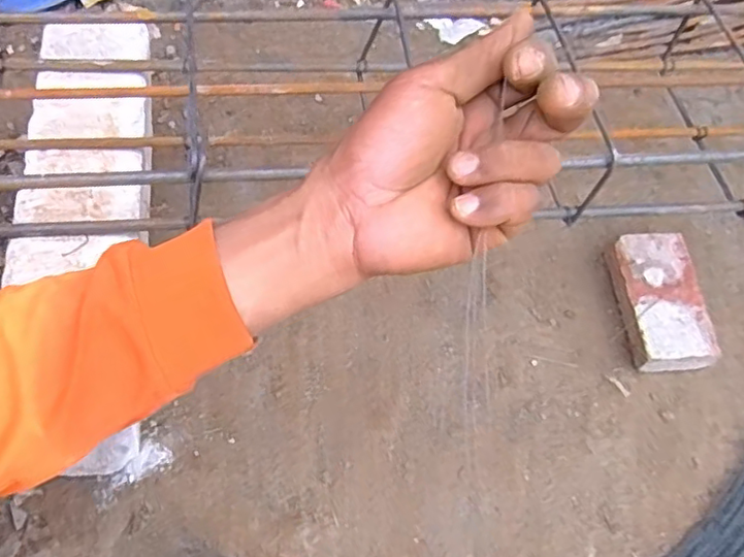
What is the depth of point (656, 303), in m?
0.702
